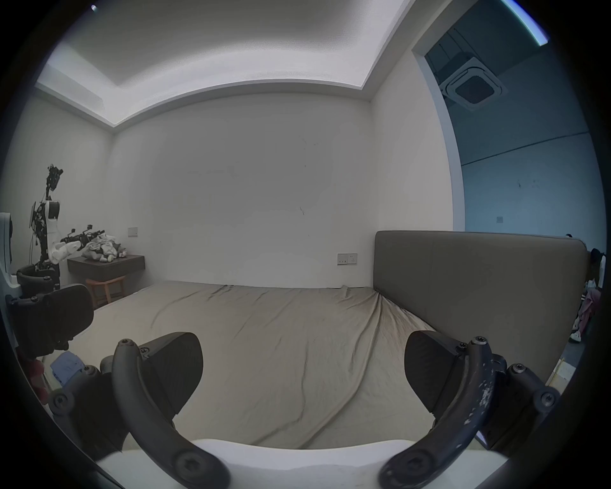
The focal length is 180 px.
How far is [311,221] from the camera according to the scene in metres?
1.468

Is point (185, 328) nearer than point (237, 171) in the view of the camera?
Yes

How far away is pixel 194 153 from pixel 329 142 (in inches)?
49.13

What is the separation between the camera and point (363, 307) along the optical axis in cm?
109.5

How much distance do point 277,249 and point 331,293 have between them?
559 mm

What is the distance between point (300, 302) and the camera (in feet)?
3.895

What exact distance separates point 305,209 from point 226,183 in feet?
2.359

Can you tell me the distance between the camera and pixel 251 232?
1437mm

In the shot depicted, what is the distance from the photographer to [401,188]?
1.137 m

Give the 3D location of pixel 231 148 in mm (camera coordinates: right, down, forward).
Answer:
(-650, -843, 1360)

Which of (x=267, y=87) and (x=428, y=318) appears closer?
(x=428, y=318)

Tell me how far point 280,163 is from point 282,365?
4.627ft

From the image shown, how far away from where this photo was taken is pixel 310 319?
94.9 cm

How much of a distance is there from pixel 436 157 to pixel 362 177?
0.754 m

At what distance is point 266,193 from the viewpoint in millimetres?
1421

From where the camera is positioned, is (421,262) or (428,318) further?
(421,262)

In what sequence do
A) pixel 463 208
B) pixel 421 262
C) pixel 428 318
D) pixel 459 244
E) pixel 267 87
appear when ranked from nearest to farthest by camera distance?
1. pixel 459 244
2. pixel 463 208
3. pixel 428 318
4. pixel 421 262
5. pixel 267 87

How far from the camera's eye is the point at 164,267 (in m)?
1.390

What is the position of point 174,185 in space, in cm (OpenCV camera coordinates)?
(-122.4, -55.1, 134.0)

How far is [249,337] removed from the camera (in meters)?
0.740

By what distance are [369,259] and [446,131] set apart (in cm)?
117.1

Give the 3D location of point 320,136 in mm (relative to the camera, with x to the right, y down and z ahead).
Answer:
(133, -954, 1411)

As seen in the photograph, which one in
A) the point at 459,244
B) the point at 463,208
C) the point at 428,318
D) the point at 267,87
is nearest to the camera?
the point at 459,244
